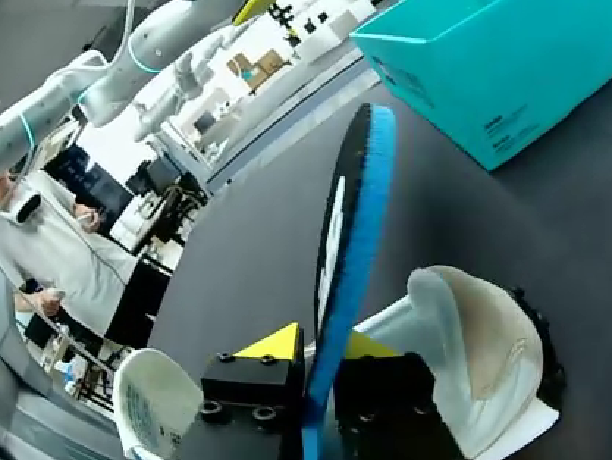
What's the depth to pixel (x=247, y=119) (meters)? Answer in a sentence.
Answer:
The z-distance from the camera to pixel (x=247, y=119) is 1.755m.
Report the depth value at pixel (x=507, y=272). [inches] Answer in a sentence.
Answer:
Measured from the camera, pixel (x=507, y=272) is 7.4in away.
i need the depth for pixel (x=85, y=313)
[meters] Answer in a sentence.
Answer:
The depth of pixel (x=85, y=313) is 0.983m.
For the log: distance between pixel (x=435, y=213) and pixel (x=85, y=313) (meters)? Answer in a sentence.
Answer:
From pixel (x=435, y=213) to pixel (x=85, y=313) it is 1.288m.
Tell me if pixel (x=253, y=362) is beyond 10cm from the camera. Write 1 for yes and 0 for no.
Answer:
0
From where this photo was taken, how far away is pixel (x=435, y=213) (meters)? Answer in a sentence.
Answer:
Measured from the camera, pixel (x=435, y=213) is 0.275m away.
